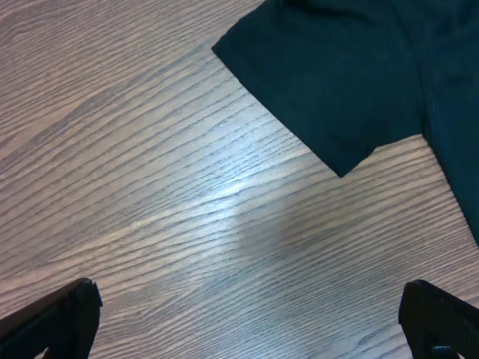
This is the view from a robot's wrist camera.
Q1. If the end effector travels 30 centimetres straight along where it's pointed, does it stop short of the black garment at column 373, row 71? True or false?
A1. false

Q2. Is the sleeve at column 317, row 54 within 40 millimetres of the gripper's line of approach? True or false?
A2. false

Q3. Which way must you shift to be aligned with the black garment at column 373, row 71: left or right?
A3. I'd say right.

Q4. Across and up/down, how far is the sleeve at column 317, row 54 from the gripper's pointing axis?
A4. In the tool frame, pointing the fingers straight at the sleeve at column 317, row 54 calls for a shift of 5.6 centimetres to the right and 5.3 centimetres up.

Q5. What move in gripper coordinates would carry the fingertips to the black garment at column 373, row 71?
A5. Move the gripper 10.2 centimetres to the right, 4.1 centimetres up and 21.0 centimetres forward.

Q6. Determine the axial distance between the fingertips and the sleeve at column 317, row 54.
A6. Roughly 21.8 centimetres ahead of the tips.

